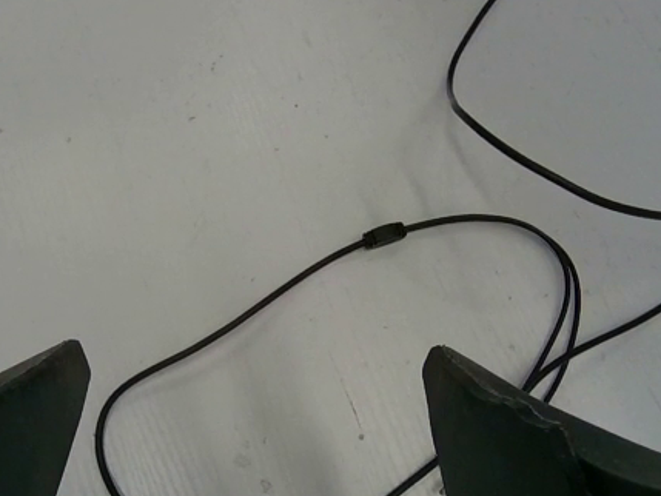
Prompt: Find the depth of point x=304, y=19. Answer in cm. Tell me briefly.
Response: That's 34.7 centimetres.

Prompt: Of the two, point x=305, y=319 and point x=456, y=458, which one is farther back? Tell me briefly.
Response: Probably point x=305, y=319.

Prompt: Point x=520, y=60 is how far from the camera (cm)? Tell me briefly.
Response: The camera is 34.5 centimetres from point x=520, y=60.

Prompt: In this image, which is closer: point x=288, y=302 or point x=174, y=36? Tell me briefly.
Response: point x=288, y=302

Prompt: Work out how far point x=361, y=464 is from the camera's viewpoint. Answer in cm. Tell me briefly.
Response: Around 26.4 centimetres.

